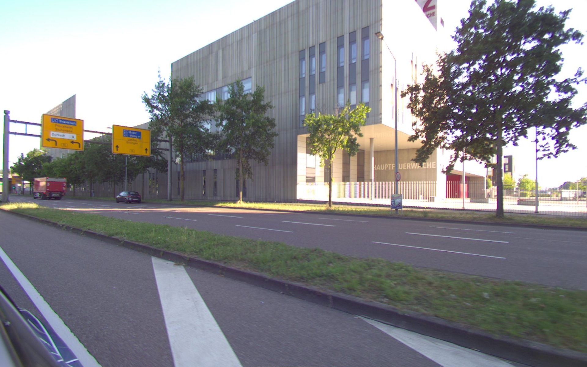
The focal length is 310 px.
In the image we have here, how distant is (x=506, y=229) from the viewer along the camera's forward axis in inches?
519

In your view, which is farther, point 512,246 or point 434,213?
point 434,213

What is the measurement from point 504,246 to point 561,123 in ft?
32.7

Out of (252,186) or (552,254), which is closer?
(552,254)

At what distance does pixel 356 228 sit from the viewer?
1242 centimetres

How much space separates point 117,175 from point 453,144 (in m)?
50.1

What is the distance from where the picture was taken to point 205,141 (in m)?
30.7

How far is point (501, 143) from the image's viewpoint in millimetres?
17894

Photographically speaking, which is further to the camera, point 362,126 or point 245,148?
point 245,148

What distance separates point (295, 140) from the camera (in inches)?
1297

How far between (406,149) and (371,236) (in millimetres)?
36344

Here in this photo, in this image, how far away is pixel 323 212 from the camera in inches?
833

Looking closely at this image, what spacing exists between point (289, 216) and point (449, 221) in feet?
29.3

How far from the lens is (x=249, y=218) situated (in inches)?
671

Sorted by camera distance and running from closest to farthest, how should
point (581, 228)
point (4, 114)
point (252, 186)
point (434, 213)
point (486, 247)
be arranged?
point (486, 247) → point (581, 228) → point (434, 213) → point (4, 114) → point (252, 186)

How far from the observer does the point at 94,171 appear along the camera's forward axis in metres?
52.3

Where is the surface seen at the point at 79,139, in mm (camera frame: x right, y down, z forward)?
(-20345, -4047, 29649)

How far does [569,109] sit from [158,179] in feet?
171

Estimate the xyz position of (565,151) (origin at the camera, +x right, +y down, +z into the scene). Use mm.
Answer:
(13747, -1477, 15188)

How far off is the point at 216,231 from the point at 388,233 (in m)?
6.24

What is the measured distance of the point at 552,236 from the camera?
10.8m

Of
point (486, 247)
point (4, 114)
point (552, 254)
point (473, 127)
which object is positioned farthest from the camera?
point (4, 114)

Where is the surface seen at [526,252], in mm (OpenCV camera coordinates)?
(5905, 1689, 7574)
